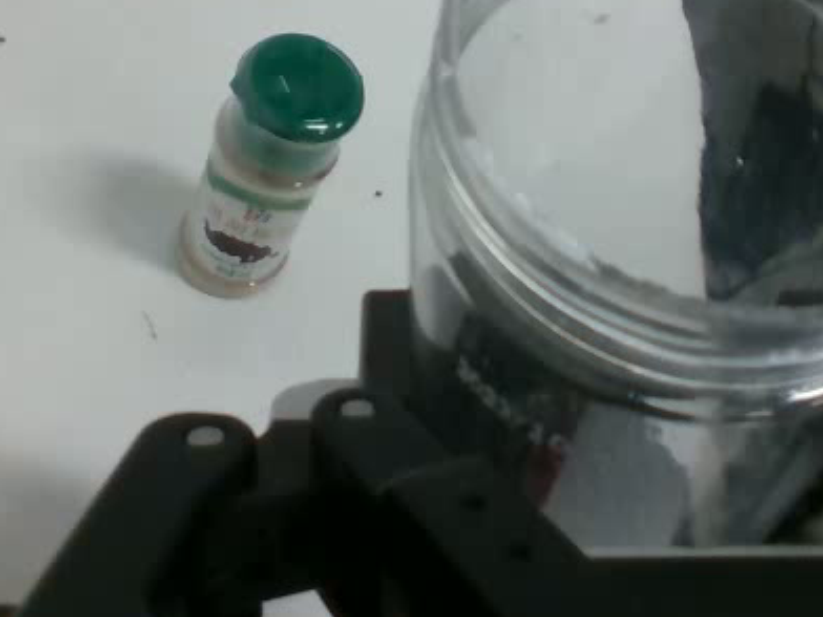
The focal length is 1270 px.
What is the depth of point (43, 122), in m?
0.443
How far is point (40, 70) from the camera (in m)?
0.454
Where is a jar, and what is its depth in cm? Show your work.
Location: (297, 99)
Edge pixels: (214, 140), (316, 191)
Apparent size = sqrt((316 - 214)**2 + (191 - 140)**2) = 114 px
Real size ~ 3.4 cm
Distance from the camera = focal length * real size / apparent size = 1270 * 3.4 / 114 = 37.9 cm
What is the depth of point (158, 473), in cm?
13.3
